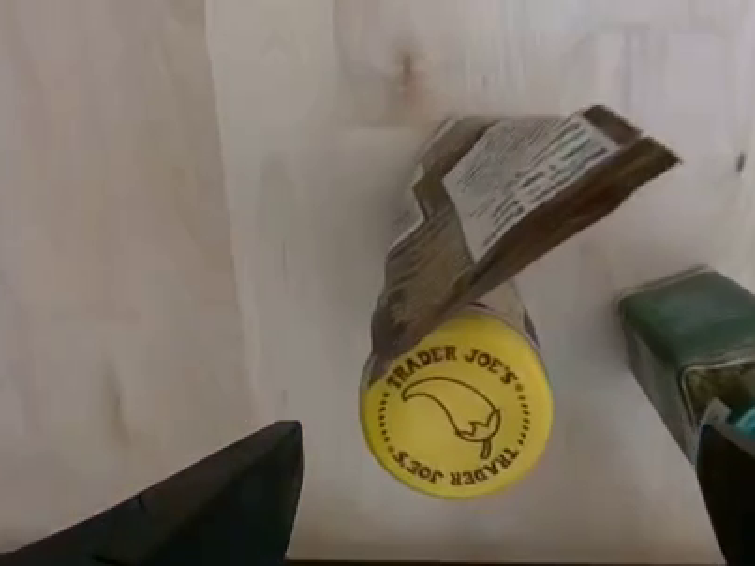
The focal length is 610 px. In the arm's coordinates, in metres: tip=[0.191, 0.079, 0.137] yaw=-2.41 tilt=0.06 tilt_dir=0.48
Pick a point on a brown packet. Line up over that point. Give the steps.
Brown packet: at (521, 177)
Spot straight below the gripper: (498, 372)
Offset right in the picture ≈ 0.005 m
Offset up in the picture ≈ 0.041 m
Picture right, in the arm's axes = (cos(yaw), sin(yaw)) = (cos(-2.41), sin(-2.41)) = (-0.744, -0.668)
Picture up, in the arm's axes = (-sin(yaw), cos(yaw)) = (0.668, -0.744)
Move = offset right * picture right + offset up * picture up = 0.005 * (-0.744, -0.668) + 0.041 * (0.668, -0.744) = (0.024, -0.034) m
Target = tip + move = (0.191, 0.079) + (0.024, -0.034) = (0.215, 0.045) m
Length of the move = sqrt(0.024^2 + (-0.034)^2) = 0.042 m
Lined up to begin with (within 0.02 m)? 0.042 >= 0.02, so no
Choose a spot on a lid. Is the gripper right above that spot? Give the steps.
Lid: at (459, 402)
Spot straight below the gripper: (498, 372)
Offset right in the picture ≈ -0.009 m
Offset up in the picture ≈ -0.008 m
Picture right, in the arm's axes = (cos(yaw), sin(yaw)) = (cos(-2.41), sin(-2.41)) = (-0.744, -0.668)
Picture up, in the arm's axes = (-sin(yaw), cos(yaw)) = (0.668, -0.744)
Move = offset right * picture right + offset up * picture up = -0.009 * (-0.744, -0.668) + (-0.008) * (0.668, -0.744) = (0.001, 0.012) m
Target = tip + move = (0.191, 0.079) + (0.001, 0.012) = (0.192, 0.091) m
Length of the move = sqrt(0.001^2 + 0.012^2) = 0.012 m
Lined up (within 0.02 m)? 0.012 < 0.02, so yes
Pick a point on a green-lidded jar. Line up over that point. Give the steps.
Green-lidded jar: at (722, 349)
Spot straight below the gripper: (498, 372)
Offset right in the picture ≈ 0.068 m
Offset up in the picture ≈ -0.008 m (as if seen from straight overhead; perspective puts the point's pixel above the landing spot)
Picture right, in the arm's axes = (cos(yaw), sin(yaw)) = (cos(-2.41), sin(-2.41)) = (-0.744, -0.668)
Picture up, in the arm's axes = (-sin(yaw), cos(yaw)) = (0.668, -0.744)
Move = offset right * picture right + offset up * picture up = 0.068 * (-0.744, -0.668) + (-0.008) * (0.668, -0.744) = (-0.056, -0.039) m
Target = tip + move = (0.191, 0.079) + (-0.056, -0.039) = (0.135, 0.040) m
Length of the move = sqrt((-0.056)^2 + (-0.039)^2) = 0.068 m
Lined up to begin with (within 0.02 m)? 0.068 >= 0.02, so no
